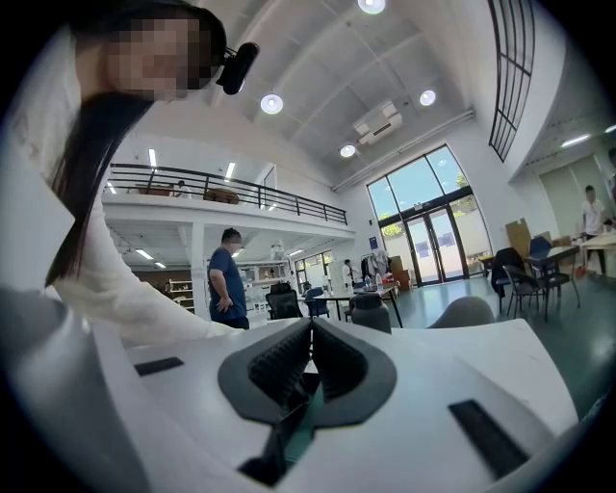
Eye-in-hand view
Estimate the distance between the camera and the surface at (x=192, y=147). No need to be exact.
Approx. 2.8 m.
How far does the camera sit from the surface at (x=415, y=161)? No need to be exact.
Approx. 3.8 m.
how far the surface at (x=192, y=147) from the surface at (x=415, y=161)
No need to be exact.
Approx. 6.7 m.
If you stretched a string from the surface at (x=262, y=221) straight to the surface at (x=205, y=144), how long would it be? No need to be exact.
Approx. 2.7 m.
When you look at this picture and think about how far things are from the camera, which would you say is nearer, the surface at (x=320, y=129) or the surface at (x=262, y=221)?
The surface at (x=262, y=221).
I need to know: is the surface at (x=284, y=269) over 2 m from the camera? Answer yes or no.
Yes.
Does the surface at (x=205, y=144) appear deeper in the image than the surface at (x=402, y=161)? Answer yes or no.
No.
